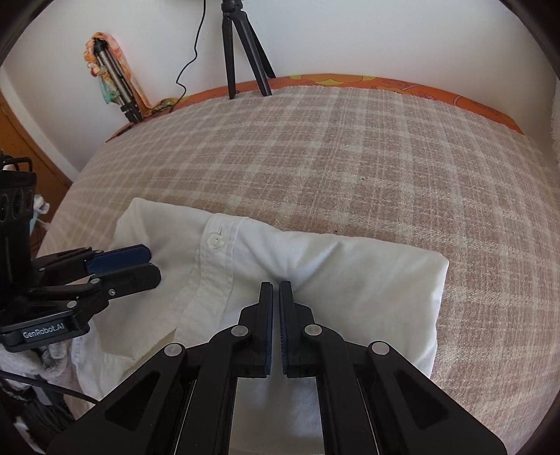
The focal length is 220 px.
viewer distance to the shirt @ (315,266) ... 117 mm
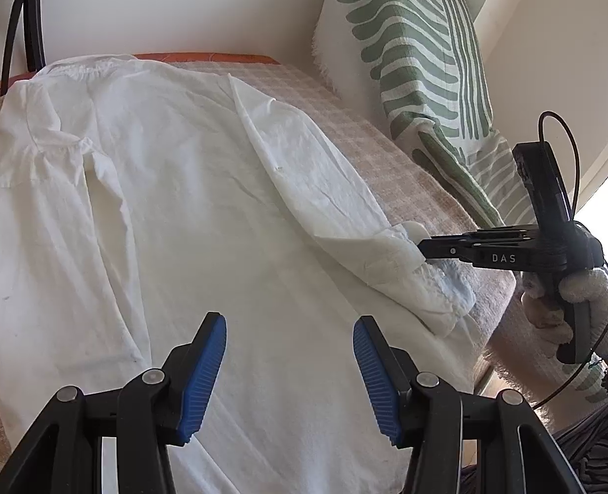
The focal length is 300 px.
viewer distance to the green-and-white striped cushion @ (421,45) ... 477 mm
